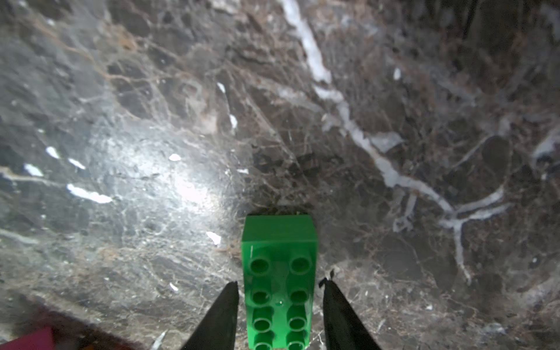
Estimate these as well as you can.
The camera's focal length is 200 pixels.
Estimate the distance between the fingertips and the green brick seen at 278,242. 3.1cm
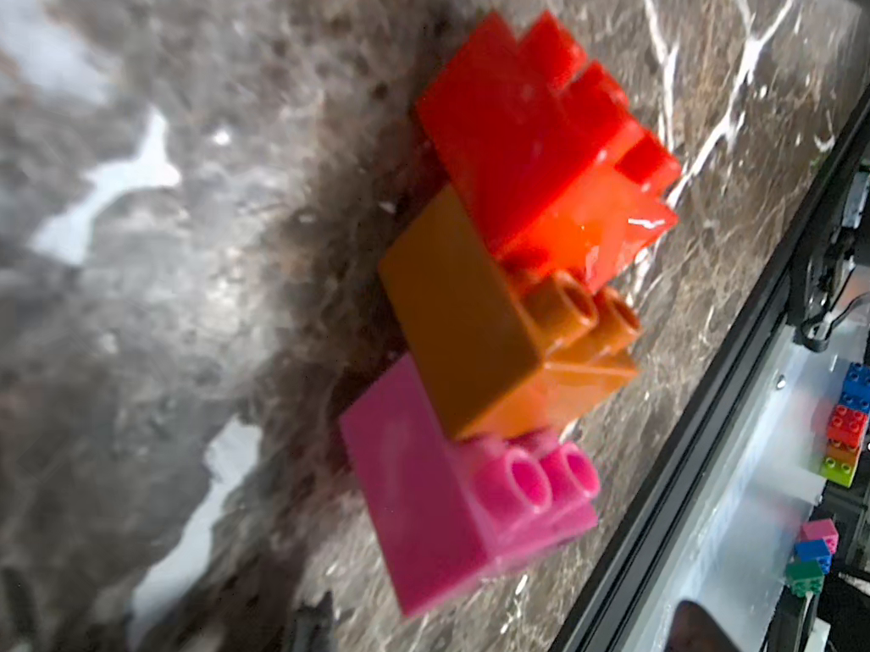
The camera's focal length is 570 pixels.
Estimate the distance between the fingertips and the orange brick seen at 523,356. 4.8cm
